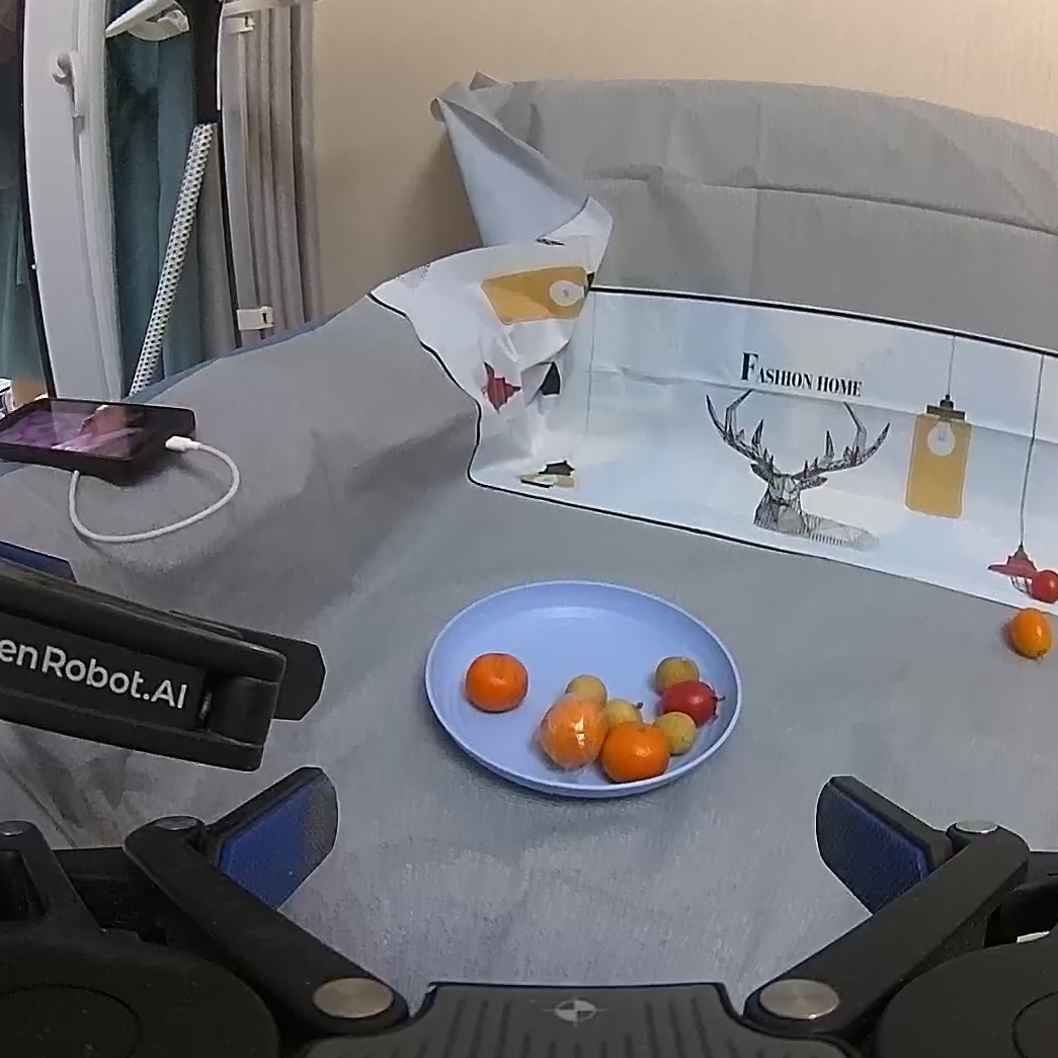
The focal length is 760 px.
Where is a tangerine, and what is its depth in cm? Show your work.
Position in the image: (497, 680)
Edges: (465, 682), (527, 682)
Apparent span = 527 − 465 = 62 px
Real span ≈ 3.8 cm
Depth = focal length × real span / apparent span = 760 × 3.8 / 62 = 46.6 cm
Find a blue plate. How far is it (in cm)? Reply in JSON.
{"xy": [565, 630], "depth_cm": 52.1}
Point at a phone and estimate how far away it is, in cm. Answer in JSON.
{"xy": [92, 437], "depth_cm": 38.2}
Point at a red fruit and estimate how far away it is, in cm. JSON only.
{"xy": [688, 699], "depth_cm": 45.1}
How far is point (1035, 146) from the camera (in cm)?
55.3
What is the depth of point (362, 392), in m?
0.556
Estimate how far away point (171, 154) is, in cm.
72.5
